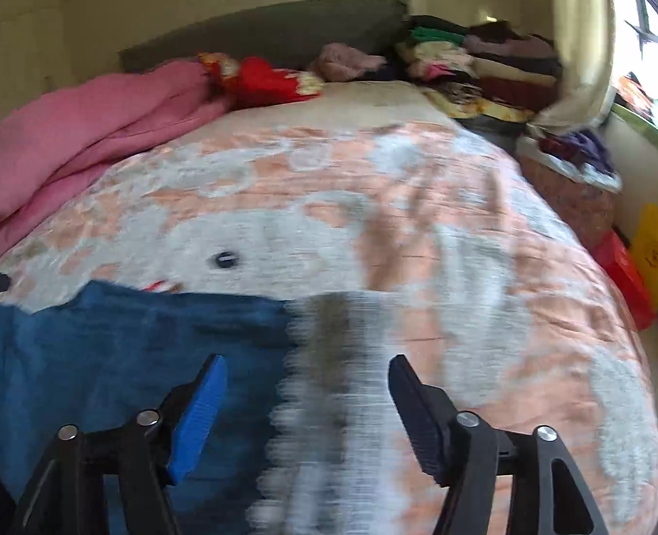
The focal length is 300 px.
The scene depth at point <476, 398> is 15.6cm.
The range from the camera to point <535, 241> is 25.4cm.
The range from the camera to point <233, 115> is 86.0cm.
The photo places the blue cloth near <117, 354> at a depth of 17.7cm.
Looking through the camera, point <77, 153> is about 47.0cm away.
